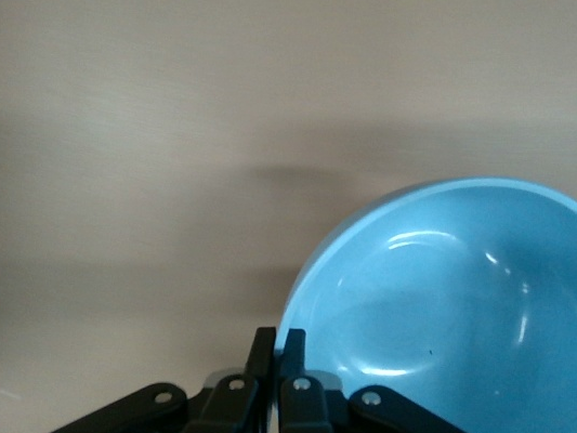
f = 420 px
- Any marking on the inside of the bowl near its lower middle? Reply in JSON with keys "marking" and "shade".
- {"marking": "small speck", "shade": "dark"}
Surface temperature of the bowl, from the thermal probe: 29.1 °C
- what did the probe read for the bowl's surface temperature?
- The probe read 29.1 °C for the bowl's surface.
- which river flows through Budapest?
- The Danube
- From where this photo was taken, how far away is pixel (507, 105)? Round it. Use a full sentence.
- Along the camera's viewing axis, pixel (507, 105) is 9 inches out.
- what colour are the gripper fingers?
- Black
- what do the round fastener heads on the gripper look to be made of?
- They look like metal, probably steel.
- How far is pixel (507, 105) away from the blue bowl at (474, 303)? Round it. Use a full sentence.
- The 3D distance between pixel (507, 105) and the blue bowl at (474, 303) comes to 5 inches.
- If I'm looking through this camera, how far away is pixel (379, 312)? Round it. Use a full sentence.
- In this image, the depth of pixel (379, 312) is roughly 7 inches.
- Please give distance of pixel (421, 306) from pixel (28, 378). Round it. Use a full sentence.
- Going straight from pixel (421, 306) to pixel (28, 378) covers 9 inches.
